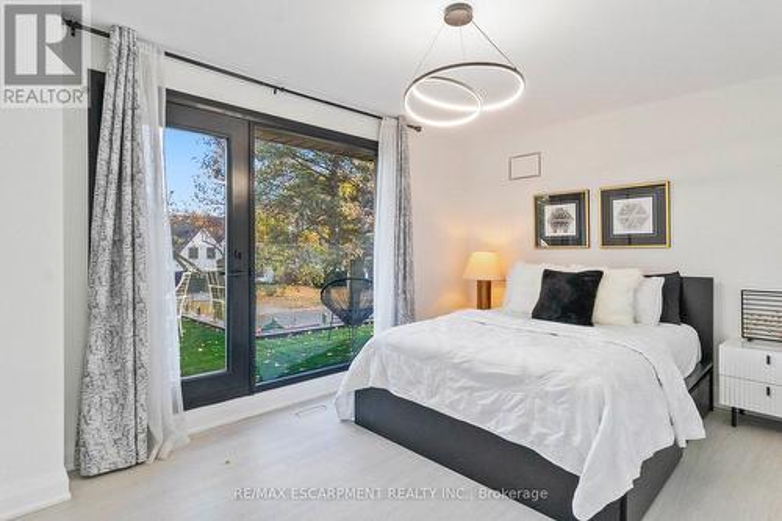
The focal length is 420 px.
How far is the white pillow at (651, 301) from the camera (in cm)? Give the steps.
Edges: (650, 276), (646, 325)
Actual span: about 36.6 cm
Span in pixels = sqrt((650 - 646)^2 + (325 - 276)^2) = 49 px
Distance = focal length * actual span / span in pixels = 420 * 36.6 / 49 = 313.7 cm
